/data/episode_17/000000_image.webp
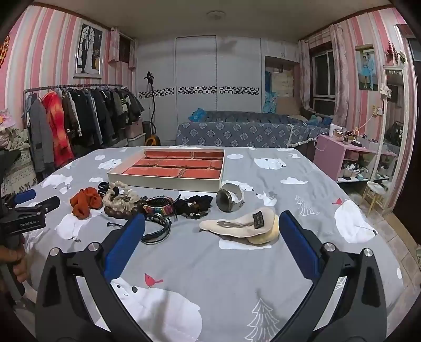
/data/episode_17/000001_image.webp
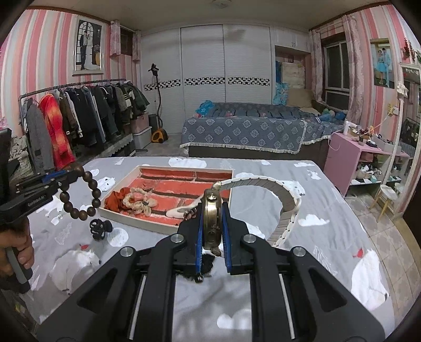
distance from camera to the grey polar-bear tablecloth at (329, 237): 0.25 m
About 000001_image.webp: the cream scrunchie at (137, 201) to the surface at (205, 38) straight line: 3.64 m
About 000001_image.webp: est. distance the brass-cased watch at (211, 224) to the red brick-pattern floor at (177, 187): 0.38 m
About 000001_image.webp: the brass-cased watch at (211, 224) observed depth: 0.09 m
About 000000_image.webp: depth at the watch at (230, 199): 0.30 m
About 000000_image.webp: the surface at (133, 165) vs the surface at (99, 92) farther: the surface at (99, 92)
